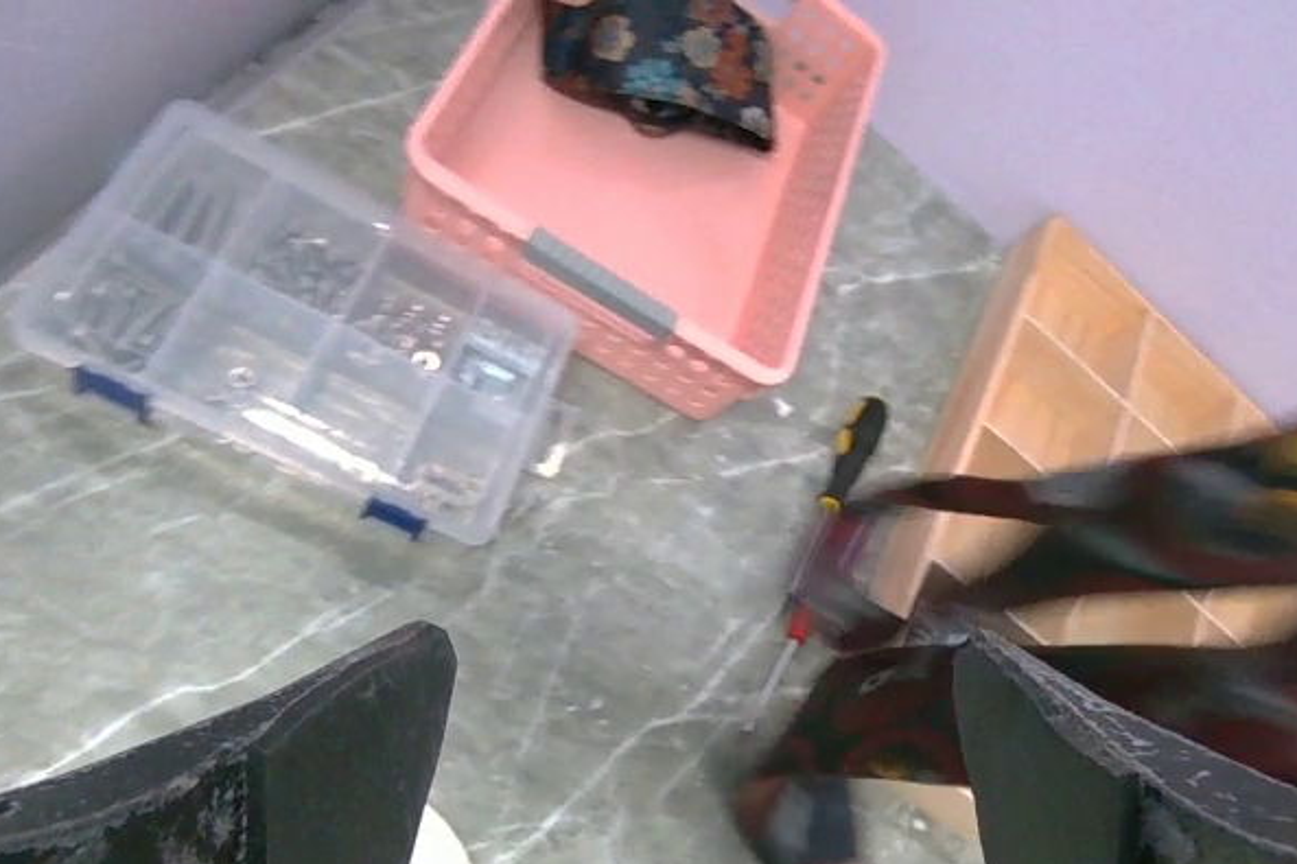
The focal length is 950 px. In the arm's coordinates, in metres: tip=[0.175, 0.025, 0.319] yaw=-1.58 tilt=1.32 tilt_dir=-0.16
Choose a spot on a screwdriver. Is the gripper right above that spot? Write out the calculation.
Screwdriver: pixel (858, 436)
Spot straight below the gripper: (345, 807)
Gap right in the picture ~ 0.257 m
Gap up in the picture ~ 0.233 m
Picture right, in the arm's axes = (cos(yaw), sin(yaw)) = (cos(-1.58), sin(-1.58)) = (-0.009, -1.000)
Picture up, in the arm's axes = (-sin(yaw), cos(yaw)) = (1.000, -0.009)
Move = gap right * picture right + gap up * picture up = 0.257 * (-0.009, -1.000) + 0.233 * (1.000, -0.009) = (0.231, -0.259) m
Target = tip + move = (0.175, 0.025) + (0.231, -0.259) = (0.406, -0.234) m
Length of the move = sqrt(0.231**2 + (-0.259)**2) = 0.347 m
Lined up (within 0.02 m)? 0.347 >= 0.02, so no
